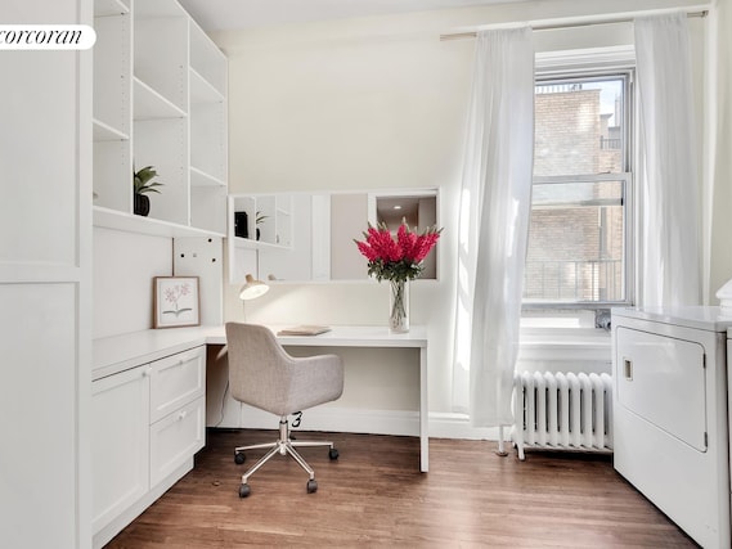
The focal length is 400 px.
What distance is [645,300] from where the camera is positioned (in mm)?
2204

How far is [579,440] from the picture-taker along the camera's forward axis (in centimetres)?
219

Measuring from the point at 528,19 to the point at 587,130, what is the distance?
762mm

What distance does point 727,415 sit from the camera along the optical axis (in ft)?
4.59

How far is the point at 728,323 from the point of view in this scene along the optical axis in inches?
54.9

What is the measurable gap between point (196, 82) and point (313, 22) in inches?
34.3

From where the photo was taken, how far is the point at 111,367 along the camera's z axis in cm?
150

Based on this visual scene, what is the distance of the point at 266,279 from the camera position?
2.72 meters

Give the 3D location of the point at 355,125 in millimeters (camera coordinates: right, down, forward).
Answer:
(-68, -986, 2615)

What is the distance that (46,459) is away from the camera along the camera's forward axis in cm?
110

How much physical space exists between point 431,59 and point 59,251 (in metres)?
2.30

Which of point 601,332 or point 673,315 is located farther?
point 601,332

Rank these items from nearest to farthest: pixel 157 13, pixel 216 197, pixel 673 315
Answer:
pixel 673 315 < pixel 157 13 < pixel 216 197

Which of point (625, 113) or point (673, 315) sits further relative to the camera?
point (625, 113)

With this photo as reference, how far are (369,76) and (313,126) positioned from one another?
491 mm

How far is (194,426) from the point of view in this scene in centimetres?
209

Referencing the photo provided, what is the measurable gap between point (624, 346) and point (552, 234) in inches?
32.4

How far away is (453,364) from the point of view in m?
2.43

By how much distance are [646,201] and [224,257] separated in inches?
103

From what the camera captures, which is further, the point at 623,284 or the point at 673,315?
the point at 623,284

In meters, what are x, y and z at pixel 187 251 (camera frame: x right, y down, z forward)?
(-1.21, -0.16, 2.68)

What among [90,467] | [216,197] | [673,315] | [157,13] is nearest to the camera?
[90,467]

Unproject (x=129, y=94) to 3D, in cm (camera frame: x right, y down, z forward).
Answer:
(-107, -81, 179)
